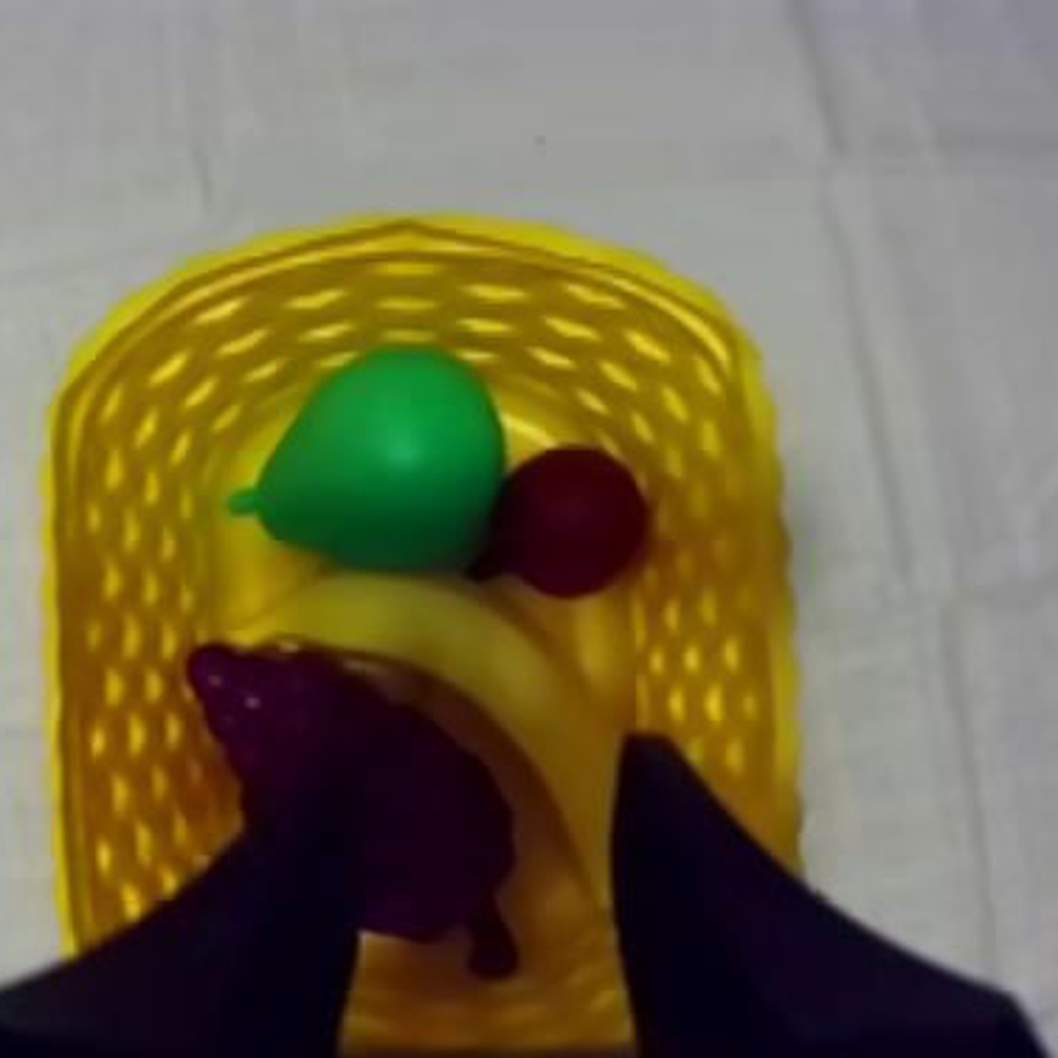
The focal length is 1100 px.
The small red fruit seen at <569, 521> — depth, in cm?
31.7 cm
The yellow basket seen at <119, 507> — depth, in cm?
27.8 cm
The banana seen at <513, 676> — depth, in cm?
31.5 cm
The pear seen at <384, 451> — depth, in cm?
30.0 cm
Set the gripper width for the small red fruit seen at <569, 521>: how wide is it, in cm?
4.5 cm
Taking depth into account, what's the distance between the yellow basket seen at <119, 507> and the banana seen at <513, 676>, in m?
0.121 m
